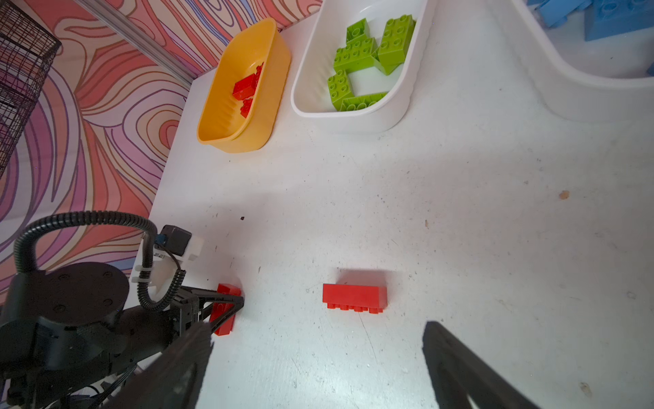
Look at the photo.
If objects were handed over in order from the top of the image to the bottom, which of the red lego at (362, 299) or the lime green lego at (398, 30) would be handed over last?
(1) the lime green lego
(2) the red lego
2
Cropping slivers off the image's upper edge, which object is lost sooner, the lime green lego at (398, 30) or the red lego at (362, 299)?
(1) the red lego
(2) the lime green lego
2
